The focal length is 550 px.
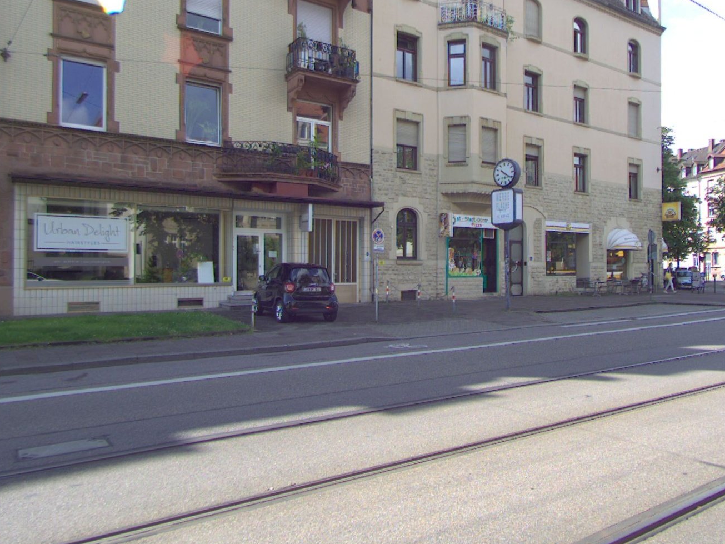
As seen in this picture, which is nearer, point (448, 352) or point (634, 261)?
point (448, 352)

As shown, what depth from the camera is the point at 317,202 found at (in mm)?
19690

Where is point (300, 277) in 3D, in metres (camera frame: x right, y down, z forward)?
(-1.65, 0.14, 14.65)

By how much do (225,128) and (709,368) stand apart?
15.0 m

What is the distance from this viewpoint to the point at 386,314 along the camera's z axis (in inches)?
635

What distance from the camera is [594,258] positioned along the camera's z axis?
1146 inches

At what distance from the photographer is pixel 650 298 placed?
2476 centimetres

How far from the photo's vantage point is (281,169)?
1811 centimetres

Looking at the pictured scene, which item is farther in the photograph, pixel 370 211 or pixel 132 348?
pixel 370 211

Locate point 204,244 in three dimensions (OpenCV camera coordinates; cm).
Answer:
(-662, -111, 2307)

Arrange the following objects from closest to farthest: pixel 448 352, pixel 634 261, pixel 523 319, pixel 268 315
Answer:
pixel 448 352 < pixel 268 315 < pixel 523 319 < pixel 634 261

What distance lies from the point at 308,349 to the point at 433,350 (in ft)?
8.00

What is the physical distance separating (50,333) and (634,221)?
3030 centimetres

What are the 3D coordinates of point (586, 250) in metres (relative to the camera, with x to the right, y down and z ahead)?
(11.86, -1.10, 28.73)

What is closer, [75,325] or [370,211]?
[75,325]

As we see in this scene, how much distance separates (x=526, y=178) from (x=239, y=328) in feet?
62.3

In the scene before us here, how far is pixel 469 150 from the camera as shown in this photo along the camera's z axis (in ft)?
73.6

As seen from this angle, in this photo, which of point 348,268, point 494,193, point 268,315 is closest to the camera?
point 268,315

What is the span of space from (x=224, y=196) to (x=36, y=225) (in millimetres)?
5322

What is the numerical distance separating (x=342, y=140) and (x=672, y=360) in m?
14.3

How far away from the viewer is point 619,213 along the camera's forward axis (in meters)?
30.4

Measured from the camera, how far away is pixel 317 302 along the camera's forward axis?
1478 cm

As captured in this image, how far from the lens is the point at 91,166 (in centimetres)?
1570
